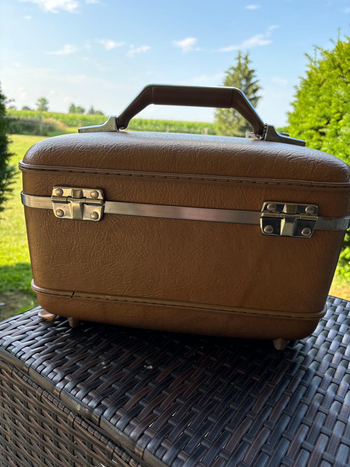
What's the range from the camera to the case handle at (193, 101)? (in centimetres) Approx. 41cm
What distance is there between the point at (68, 247) and the chrome latch at (288, 219)? (in centimetres) Approx. 22cm
Say how far the point at (107, 340) is from the case handle at (193, 101). (in centimetres) Approx. 29cm
